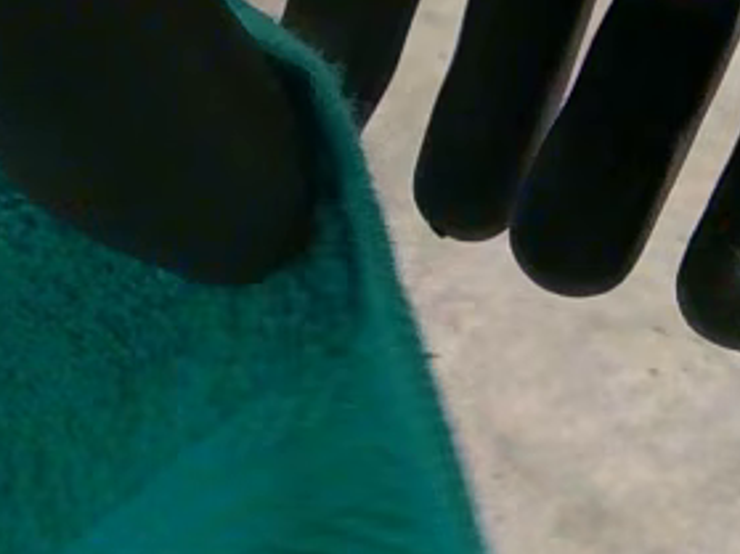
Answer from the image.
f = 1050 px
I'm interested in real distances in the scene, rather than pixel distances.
Between point (592, 436) and point (696, 383), the distance is 0.08 meters.
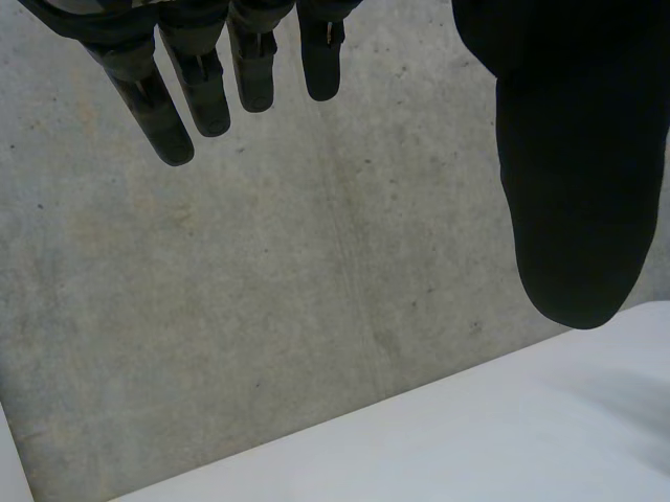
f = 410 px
Between point (485, 71) and point (536, 316), the distance is 0.49 meters.
